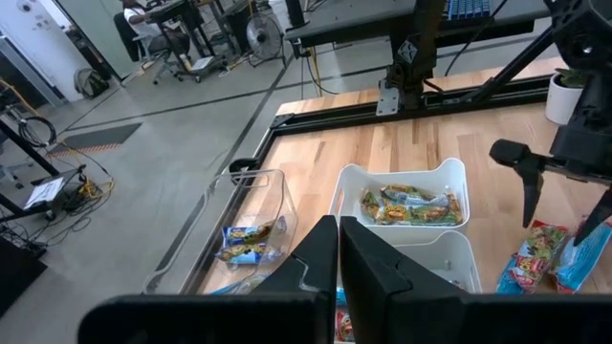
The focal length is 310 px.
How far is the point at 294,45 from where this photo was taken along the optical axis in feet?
3.575

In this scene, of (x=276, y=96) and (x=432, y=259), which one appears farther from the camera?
(x=276, y=96)

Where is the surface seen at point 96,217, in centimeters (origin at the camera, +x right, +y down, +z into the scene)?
(-177.1, 35.5, 255.9)

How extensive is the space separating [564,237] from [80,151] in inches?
179.57

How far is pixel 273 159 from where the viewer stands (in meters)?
0.777

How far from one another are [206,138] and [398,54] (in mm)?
2630

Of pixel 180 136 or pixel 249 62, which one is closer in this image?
pixel 180 136

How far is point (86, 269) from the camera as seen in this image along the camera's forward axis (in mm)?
2102

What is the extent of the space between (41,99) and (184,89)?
2.501 metres

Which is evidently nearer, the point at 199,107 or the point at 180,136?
the point at 180,136

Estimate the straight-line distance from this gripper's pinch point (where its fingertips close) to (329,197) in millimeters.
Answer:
508

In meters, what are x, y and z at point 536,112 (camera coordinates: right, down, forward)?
(0.451, -0.124, 0.605)

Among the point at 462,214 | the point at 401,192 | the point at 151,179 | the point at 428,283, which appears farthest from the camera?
the point at 151,179

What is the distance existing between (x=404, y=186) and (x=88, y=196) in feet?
10.595

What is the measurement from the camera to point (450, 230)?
0.383 meters

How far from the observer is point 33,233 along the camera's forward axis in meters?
2.664

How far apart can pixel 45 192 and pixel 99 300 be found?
168.0 cm

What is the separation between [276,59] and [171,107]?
1452 millimetres

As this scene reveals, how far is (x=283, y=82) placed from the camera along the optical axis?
3331mm

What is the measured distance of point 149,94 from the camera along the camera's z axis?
4590mm

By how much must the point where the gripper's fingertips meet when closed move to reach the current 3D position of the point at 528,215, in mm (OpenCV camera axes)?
(272, 33, 284)

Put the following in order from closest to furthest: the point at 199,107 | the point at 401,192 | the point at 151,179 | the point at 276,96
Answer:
1. the point at 401,192
2. the point at 151,179
3. the point at 276,96
4. the point at 199,107

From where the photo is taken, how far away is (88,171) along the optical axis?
3.289 meters

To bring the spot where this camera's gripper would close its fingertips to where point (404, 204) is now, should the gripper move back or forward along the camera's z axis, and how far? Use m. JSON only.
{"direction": "forward", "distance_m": 0.378}

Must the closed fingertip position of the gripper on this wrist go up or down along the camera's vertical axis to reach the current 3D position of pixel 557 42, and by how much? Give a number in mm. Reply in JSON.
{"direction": "up", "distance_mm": 174}

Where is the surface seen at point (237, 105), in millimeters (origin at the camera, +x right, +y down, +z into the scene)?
(-754, -737, 3293)

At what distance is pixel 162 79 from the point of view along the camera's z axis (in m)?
4.934
